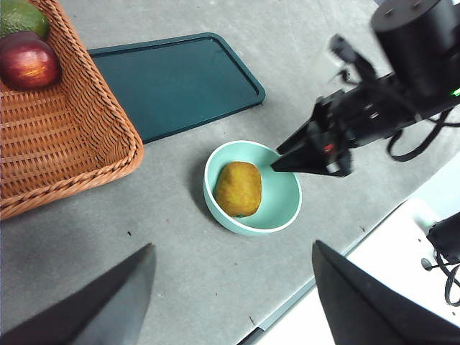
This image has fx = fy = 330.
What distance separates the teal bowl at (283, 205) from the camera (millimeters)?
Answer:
401 mm
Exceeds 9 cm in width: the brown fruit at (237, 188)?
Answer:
No
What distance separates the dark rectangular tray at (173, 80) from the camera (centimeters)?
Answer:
48.6 cm
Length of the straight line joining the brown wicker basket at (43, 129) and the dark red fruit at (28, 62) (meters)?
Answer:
0.071 m
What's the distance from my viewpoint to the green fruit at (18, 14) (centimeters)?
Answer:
36.2 cm
